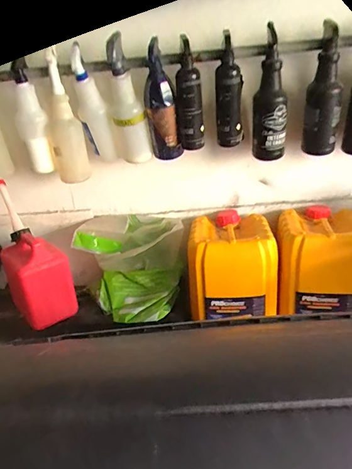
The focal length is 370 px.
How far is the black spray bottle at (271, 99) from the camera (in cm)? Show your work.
Endpoints: (271, 21), (268, 161)
True size ≈ 34.3 cm
Apparent size = √((271 − 268)² + (161 − 21)²) = 140 px
Depth = focal length × true size / apparent size = 370 × 34.3 / 140 = 90.6 cm
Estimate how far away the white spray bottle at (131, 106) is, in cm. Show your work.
Endpoints: (107, 40), (142, 163)
True size ≈ 31.7 cm
Apparent size = √((142 − 107)² + (163 − 40)²) = 128 px
Depth = focal length × true size / apparent size = 370 × 31.7 / 128 = 91.6 cm
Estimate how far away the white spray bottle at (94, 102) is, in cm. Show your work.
Endpoints: (75, 40), (104, 161)
True size ≈ 30.2 cm
Apparent size = √((104 − 75)² + (161 − 40)²) = 124 px
Depth = focal length × true size / apparent size = 370 × 30.2 / 124 = 90.1 cm
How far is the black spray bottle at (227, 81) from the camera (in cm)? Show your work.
Endpoints: (229, 30), (229, 147)
True size ≈ 27.9 cm
Apparent size = 147 − 30 = 117 px
Depth = focal length × true size / apparent size = 370 × 27.9 / 117 = 88.2 cm
